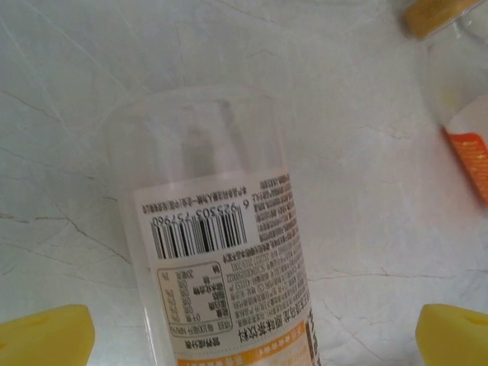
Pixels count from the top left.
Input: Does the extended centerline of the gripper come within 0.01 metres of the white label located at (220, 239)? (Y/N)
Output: N
